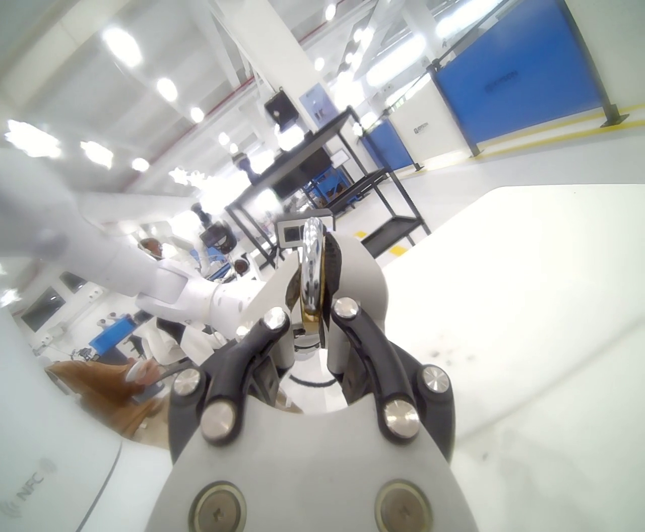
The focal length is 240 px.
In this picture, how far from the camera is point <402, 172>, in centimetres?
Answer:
428 centimeters from the camera.
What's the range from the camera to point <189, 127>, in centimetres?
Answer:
That's 497 centimeters.
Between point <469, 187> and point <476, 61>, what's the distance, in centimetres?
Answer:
Straight line: 112 centimeters.
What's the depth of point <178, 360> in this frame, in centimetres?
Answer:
The depth is 164 centimeters.
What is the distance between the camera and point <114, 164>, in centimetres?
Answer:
436 centimeters from the camera.
